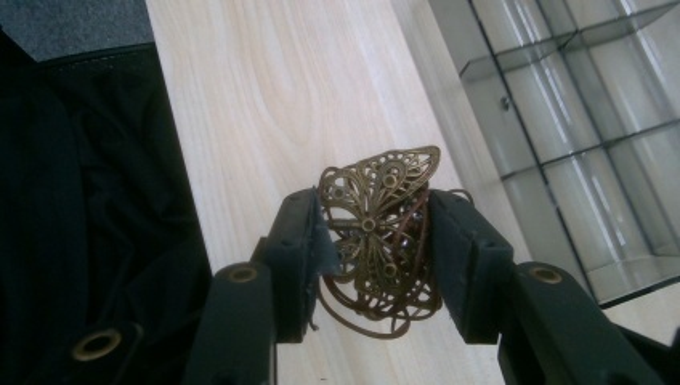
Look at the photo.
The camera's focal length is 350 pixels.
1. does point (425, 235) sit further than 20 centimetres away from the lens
No
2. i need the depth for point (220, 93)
19.0 centimetres
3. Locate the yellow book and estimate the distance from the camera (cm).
I can't answer that: there isn't a yellow book in the photo.
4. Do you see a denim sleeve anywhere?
No
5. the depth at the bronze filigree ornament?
10.3 centimetres
